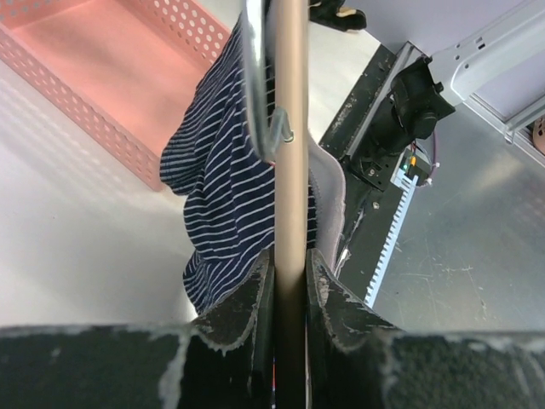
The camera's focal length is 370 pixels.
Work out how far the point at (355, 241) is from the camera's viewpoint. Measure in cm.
Looks like 50.9cm.
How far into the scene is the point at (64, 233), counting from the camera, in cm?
Around 39.0cm.
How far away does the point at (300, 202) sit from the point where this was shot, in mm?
Roughly 128mm from the viewpoint.
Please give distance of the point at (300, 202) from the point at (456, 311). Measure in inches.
Around 19.6in.
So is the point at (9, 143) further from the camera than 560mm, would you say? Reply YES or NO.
NO
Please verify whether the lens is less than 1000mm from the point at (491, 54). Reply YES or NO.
YES
